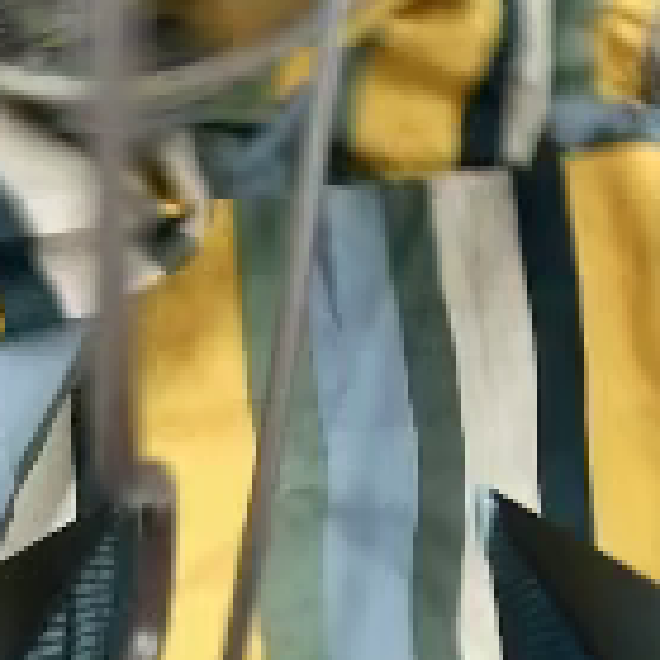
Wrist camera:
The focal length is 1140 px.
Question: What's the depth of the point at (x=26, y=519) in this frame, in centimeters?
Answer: 25.1 cm

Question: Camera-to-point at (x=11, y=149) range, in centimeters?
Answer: 22.5 cm

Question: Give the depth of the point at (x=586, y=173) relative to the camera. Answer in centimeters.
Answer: 30.7 cm

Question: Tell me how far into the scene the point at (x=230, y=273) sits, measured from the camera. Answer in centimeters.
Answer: 28.5 cm

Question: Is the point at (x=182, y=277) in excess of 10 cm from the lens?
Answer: yes

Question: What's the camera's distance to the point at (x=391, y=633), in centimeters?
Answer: 27.9 cm

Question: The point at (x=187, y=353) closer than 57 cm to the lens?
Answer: yes

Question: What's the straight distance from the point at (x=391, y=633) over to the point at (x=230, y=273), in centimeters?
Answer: 9.8 cm

